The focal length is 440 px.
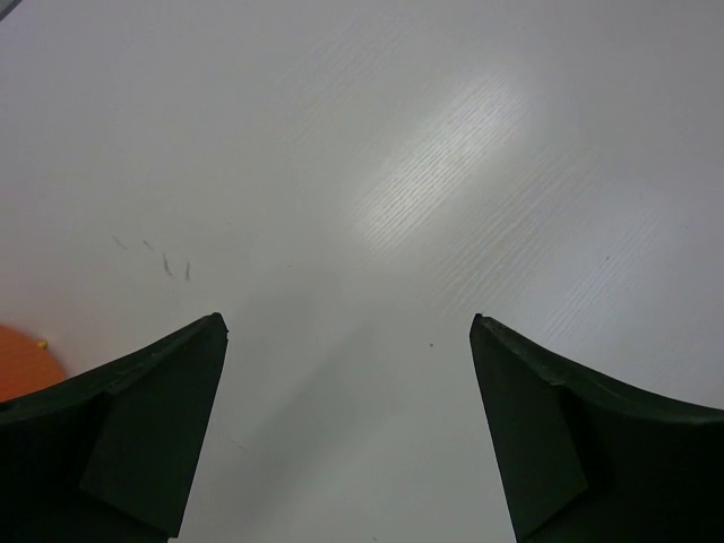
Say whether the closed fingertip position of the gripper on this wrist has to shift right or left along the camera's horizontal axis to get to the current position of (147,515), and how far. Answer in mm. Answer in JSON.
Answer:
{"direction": "left", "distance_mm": 42}

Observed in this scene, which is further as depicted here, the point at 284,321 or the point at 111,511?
the point at 284,321

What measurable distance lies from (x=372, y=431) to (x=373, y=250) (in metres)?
0.144

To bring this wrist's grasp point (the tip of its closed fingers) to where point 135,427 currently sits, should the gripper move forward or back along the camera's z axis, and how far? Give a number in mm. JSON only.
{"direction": "back", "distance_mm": 57}

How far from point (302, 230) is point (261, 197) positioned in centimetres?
4.0

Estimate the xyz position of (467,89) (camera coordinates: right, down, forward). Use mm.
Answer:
(81, -146, 353)

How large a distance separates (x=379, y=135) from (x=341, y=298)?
0.433ft

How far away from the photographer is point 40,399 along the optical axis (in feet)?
0.265

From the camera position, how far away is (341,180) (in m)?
0.348

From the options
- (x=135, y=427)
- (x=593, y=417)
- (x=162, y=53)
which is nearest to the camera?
(x=593, y=417)

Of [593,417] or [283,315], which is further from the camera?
[283,315]

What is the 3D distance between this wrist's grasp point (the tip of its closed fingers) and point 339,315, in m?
0.202

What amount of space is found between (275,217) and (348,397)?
0.153 meters

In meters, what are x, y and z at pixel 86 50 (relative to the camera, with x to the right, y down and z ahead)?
(-0.213, -0.169, 0.334)

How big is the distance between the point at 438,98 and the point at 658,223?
210 millimetres

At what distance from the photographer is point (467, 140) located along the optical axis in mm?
354

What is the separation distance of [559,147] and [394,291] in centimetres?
17.8

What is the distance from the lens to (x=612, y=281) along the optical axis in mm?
363

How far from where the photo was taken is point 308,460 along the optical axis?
0.351 metres

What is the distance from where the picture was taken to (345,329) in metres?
0.351

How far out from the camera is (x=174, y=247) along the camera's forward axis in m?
0.341

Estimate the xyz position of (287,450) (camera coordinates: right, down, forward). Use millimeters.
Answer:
(-62, 142, 350)

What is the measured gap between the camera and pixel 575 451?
0.078 meters

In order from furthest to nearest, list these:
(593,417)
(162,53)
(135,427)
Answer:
(162,53) → (135,427) → (593,417)

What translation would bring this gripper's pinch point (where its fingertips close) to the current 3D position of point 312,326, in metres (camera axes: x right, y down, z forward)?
(-0.035, 0.024, 0.200)

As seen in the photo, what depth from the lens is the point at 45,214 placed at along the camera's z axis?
335 mm
